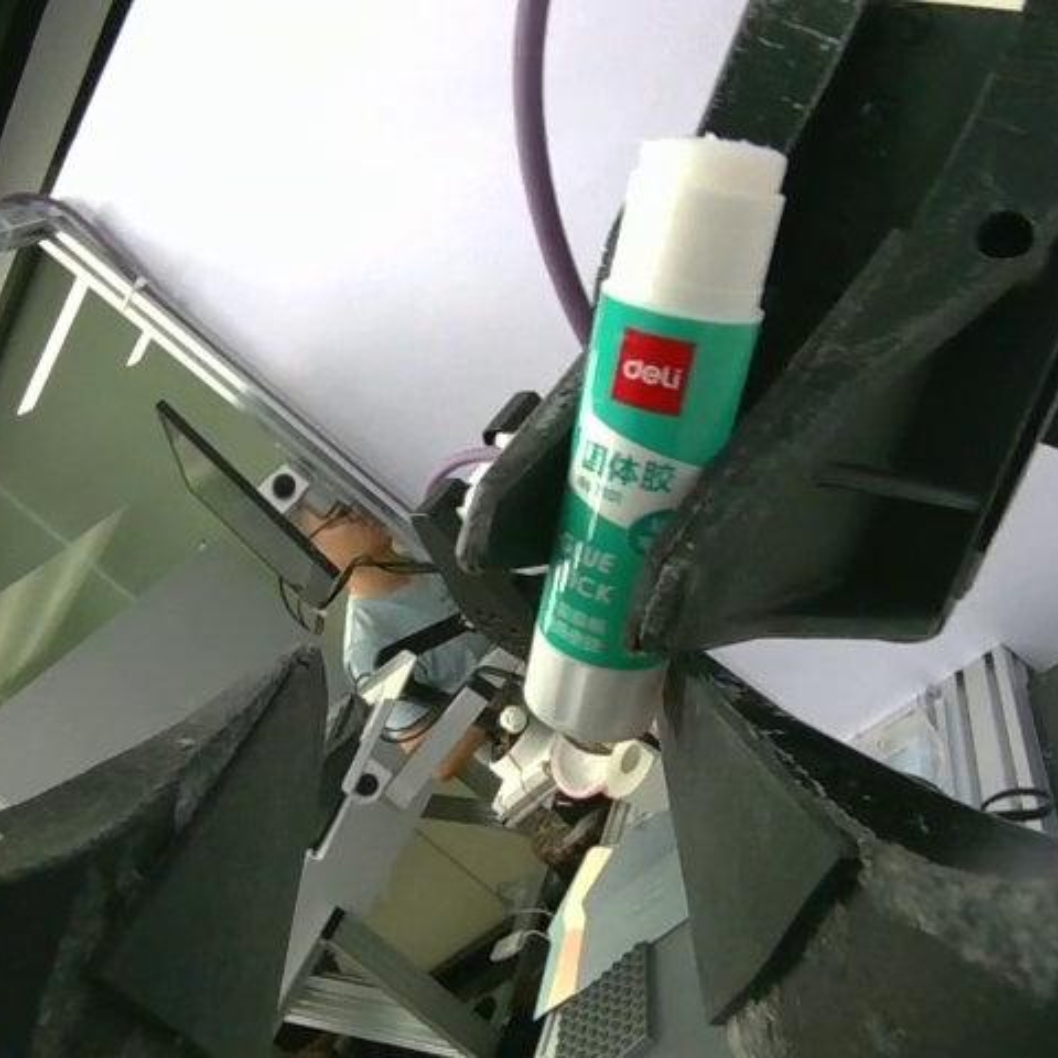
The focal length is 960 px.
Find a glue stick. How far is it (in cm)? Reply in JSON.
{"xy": [682, 287], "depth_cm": 10.7}
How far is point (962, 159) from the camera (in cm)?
13.9
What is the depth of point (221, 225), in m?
0.862
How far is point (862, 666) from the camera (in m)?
0.872
